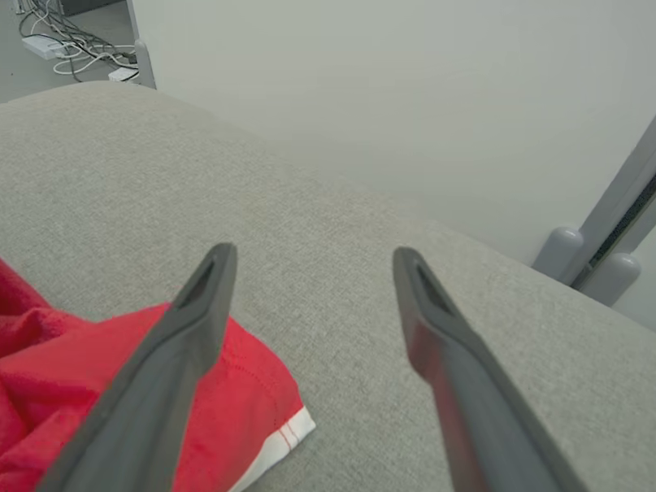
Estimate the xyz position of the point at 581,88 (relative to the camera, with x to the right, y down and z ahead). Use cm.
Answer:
(28.3, -17.7, 44.2)

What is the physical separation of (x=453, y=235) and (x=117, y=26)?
2.021m

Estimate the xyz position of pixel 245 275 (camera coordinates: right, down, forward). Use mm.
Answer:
(-54, 19, 260)

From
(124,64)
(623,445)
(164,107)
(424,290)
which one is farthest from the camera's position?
(124,64)

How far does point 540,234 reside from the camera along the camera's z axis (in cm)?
56.1

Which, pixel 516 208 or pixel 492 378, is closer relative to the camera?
pixel 492 378

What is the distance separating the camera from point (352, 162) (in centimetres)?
70.9

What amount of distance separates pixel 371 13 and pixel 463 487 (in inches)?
23.76

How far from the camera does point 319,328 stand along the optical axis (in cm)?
23.6

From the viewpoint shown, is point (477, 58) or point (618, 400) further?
point (477, 58)

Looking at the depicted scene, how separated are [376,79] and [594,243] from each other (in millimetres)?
379

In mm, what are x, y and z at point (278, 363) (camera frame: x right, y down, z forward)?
(-23, 54, 184)

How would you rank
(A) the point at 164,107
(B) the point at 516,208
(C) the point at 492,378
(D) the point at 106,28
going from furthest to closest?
1. (D) the point at 106,28
2. (B) the point at 516,208
3. (A) the point at 164,107
4. (C) the point at 492,378

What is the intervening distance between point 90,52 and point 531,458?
6.222 ft

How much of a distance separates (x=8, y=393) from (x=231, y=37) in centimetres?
76.4

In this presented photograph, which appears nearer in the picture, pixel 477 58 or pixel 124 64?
pixel 477 58

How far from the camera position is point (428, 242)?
0.318m

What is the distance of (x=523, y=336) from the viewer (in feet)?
0.832

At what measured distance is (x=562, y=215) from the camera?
529 millimetres

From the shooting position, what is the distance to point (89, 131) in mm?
383

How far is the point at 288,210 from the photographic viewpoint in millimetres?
320

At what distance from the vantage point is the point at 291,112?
0.744 metres

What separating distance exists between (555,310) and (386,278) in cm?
12.1
